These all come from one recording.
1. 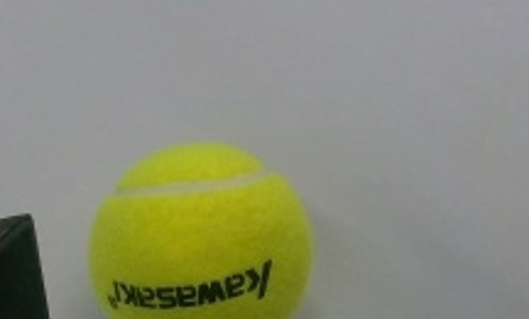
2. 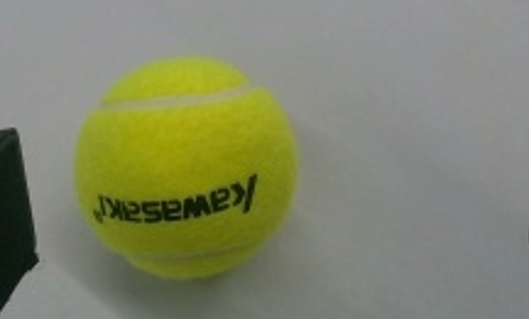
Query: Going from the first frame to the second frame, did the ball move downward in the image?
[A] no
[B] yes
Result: [A] no
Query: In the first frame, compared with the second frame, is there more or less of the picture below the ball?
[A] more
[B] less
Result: [B] less
